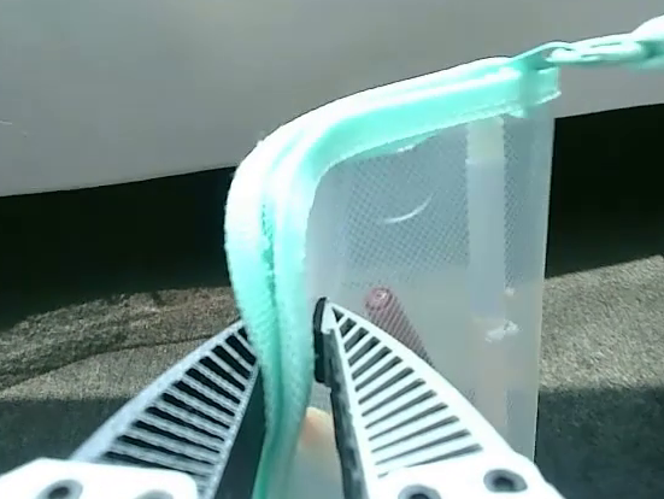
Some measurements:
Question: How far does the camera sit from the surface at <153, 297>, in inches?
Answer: about 13.0 in

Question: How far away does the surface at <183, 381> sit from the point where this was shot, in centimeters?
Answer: about 9.6 cm

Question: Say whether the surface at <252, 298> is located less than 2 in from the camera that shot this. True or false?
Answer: false

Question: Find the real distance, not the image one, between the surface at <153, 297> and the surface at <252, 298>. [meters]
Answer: about 0.238 m

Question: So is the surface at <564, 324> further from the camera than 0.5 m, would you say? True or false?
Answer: false

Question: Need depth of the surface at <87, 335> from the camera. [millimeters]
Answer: about 324 mm

